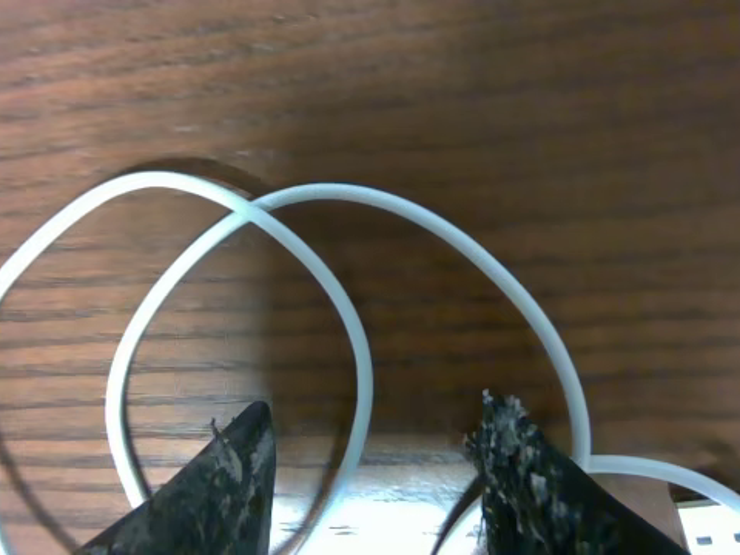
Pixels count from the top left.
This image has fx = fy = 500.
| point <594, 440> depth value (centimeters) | 10 |
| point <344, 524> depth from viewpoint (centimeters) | 10 |
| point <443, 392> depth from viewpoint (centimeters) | 10 |
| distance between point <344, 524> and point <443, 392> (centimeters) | 4 |
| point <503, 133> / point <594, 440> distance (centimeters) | 6 |
